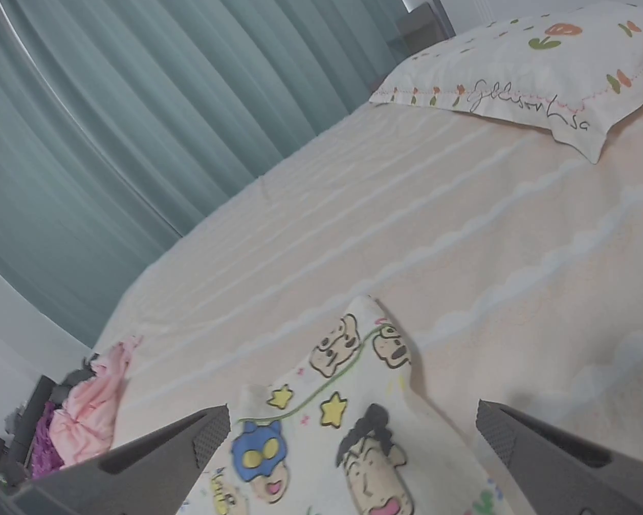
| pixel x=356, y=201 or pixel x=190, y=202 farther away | Pixel x=190, y=202. |
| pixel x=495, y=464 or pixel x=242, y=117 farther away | Pixel x=242, y=117. |
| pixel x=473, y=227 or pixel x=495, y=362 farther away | Pixel x=473, y=227. |
